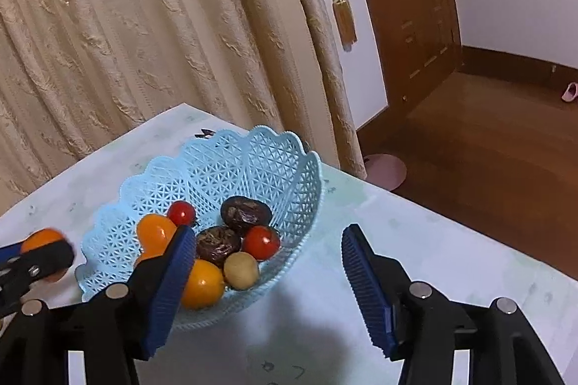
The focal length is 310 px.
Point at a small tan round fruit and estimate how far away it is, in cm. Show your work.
Pixel: (241, 270)
Edges: (222, 271), (259, 271)
Apparent size = 259 - 222 = 37 px
Actual size ≈ 2.6 cm
Distance = focal length × actual size / apparent size = 310 × 2.6 / 37 = 21.8 cm
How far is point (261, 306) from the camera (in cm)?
19.7
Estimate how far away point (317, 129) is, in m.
1.055
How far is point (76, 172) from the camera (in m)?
0.522
